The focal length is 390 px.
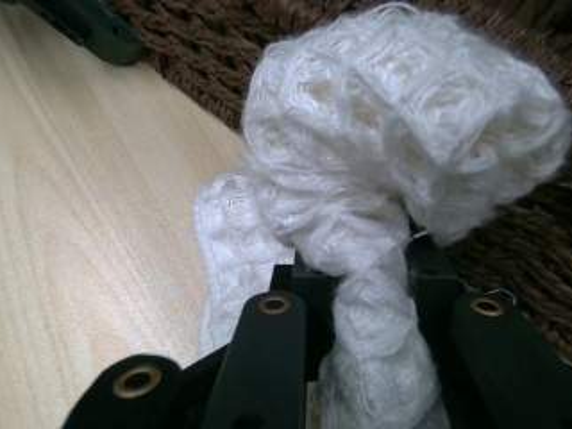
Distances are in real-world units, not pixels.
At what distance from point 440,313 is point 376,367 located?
0.056ft

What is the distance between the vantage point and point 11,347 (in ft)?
0.432

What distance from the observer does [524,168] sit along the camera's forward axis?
0.063m

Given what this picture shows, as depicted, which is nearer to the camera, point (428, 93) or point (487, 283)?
point (428, 93)

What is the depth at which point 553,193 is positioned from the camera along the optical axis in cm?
6.6

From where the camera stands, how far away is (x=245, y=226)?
12.0cm

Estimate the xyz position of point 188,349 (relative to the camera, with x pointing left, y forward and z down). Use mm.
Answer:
(29, 121, 41)

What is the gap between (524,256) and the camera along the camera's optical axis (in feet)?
0.324

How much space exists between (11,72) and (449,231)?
0.647ft

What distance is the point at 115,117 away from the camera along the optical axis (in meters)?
0.169

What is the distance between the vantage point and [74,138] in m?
0.165

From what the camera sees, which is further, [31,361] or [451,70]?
[31,361]

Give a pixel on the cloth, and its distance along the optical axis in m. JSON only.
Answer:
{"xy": [406, 134], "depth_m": 0.067}

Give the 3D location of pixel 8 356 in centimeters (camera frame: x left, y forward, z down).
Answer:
(8.8, 13.0, 4.5)

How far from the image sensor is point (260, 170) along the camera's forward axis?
8.8 cm

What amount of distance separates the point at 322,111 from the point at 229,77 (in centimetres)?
7.2

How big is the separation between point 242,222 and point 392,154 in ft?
0.203

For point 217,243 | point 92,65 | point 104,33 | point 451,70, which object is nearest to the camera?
point 451,70
